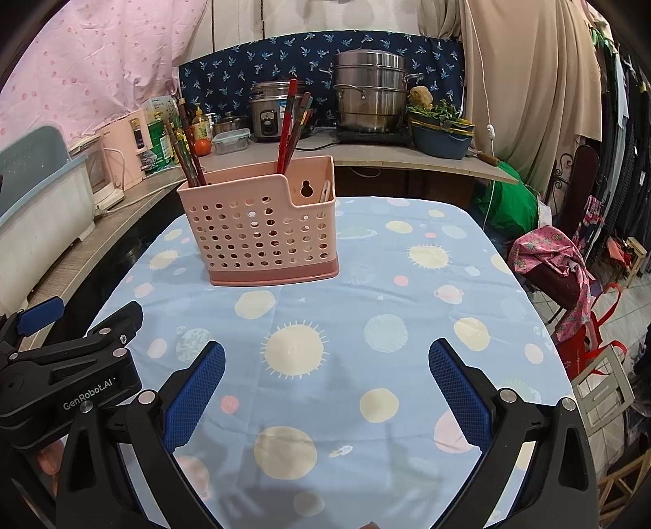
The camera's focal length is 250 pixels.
The point at 452,93 appears at a camera distance of 0.834 m.
Comparing the pink perforated utensil holder seen at 261,232 with the rice cooker seen at 269,114, the object at greater depth is the rice cooker.
With the steel steamer pot seen at 370,94 set to zero depth, the point at 523,180 sits at 0.319 m.
The camera sees the point at 332,56 at a depth of 0.845 m.
Depth comparison of the point at 392,226 and the point at 229,286: the farther is the point at 392,226.
